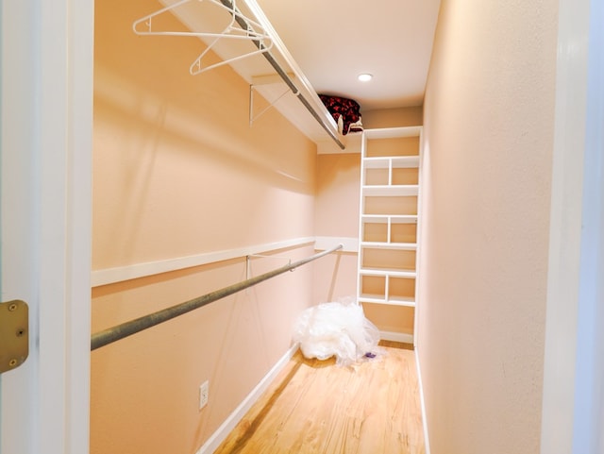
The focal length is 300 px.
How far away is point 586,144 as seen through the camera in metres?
0.29

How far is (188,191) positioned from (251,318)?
1022 mm

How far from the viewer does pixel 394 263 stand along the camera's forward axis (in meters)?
3.31

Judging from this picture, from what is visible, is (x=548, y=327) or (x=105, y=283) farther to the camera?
(x=105, y=283)

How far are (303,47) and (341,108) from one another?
3.13 ft

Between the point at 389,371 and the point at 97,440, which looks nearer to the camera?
the point at 97,440

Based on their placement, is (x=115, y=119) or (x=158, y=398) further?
(x=158, y=398)

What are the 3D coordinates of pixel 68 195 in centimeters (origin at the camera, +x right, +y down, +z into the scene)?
(-37, -5, 48)

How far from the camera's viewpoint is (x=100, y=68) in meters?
0.99

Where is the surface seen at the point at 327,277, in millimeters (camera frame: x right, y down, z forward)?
(290, 581, 3531)

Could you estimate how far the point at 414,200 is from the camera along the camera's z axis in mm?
3248

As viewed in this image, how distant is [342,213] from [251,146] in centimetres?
172

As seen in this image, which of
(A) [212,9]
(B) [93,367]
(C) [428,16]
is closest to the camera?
(B) [93,367]

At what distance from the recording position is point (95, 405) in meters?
1.01

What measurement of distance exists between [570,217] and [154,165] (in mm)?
1290

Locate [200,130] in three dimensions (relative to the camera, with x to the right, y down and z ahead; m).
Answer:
(-0.50, -0.47, 1.49)

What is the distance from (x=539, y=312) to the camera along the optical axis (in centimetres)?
41

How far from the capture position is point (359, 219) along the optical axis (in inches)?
132

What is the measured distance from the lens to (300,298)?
3.09 metres

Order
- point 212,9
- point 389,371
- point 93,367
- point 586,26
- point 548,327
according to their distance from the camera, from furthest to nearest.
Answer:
point 389,371, point 212,9, point 93,367, point 548,327, point 586,26

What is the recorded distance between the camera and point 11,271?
0.41m

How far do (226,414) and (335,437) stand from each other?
657 millimetres

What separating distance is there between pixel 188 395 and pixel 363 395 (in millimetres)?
1366
